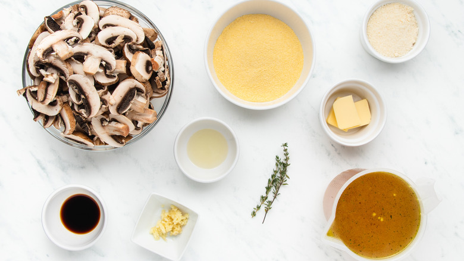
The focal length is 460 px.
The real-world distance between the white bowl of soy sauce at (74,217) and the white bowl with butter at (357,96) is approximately 0.369 metres.
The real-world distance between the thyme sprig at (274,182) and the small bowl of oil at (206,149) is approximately 0.092 metres.
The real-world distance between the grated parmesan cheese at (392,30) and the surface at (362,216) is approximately 0.224 metres.
